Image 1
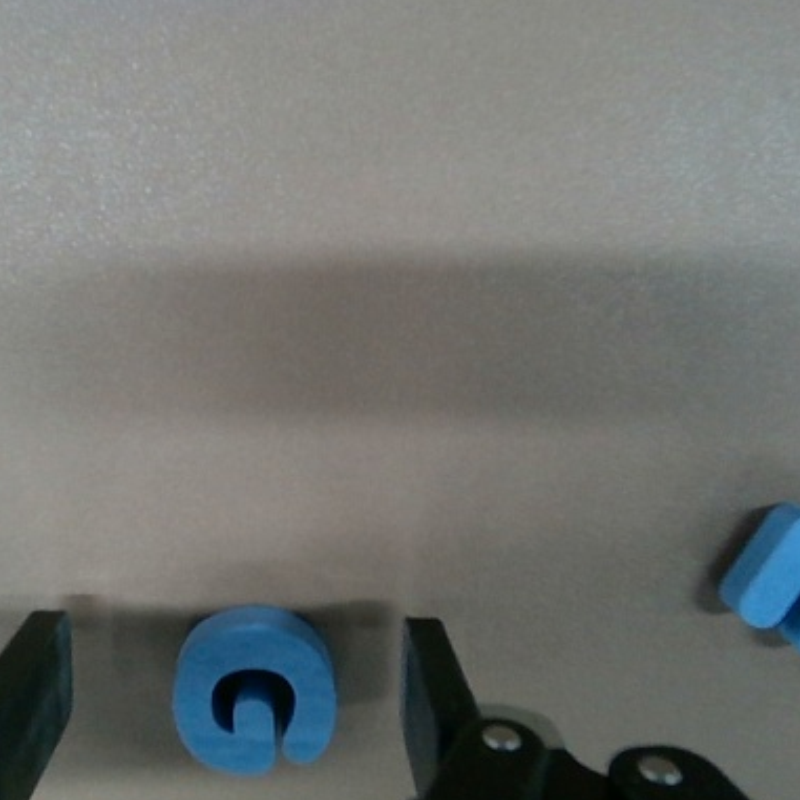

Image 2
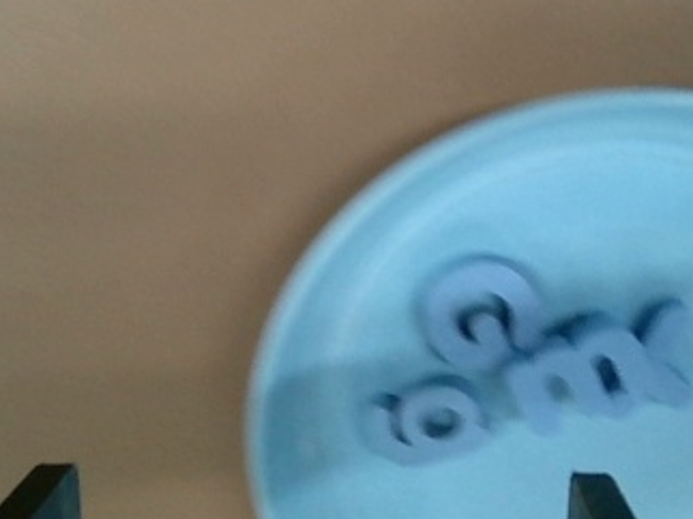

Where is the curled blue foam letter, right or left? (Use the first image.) left
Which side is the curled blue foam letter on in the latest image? right
